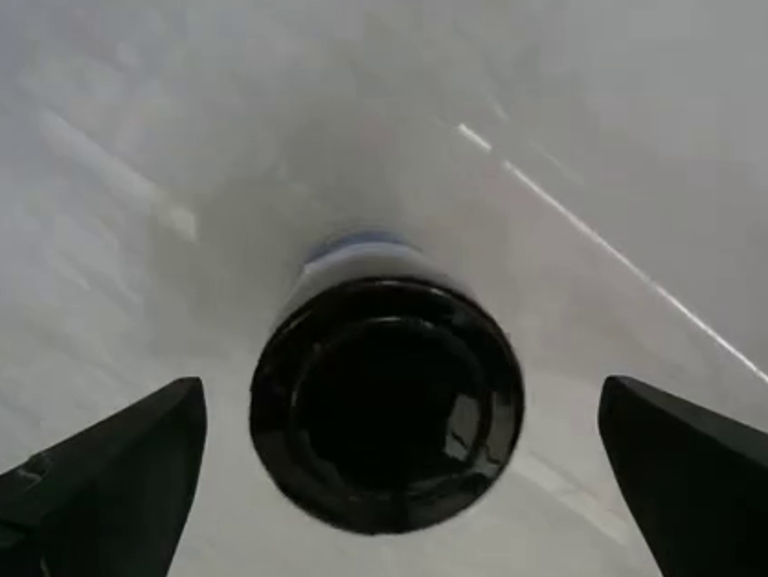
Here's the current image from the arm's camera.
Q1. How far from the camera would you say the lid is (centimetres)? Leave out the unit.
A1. 9.4

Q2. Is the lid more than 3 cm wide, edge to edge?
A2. yes

